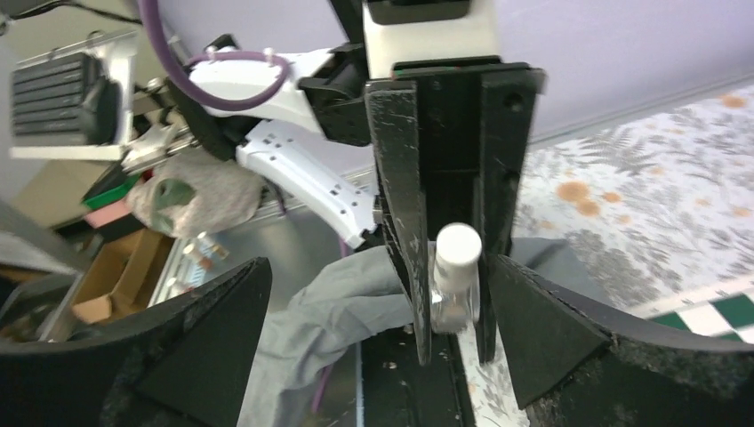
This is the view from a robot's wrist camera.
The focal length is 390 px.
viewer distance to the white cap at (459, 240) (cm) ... 13.5
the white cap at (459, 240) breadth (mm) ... 14
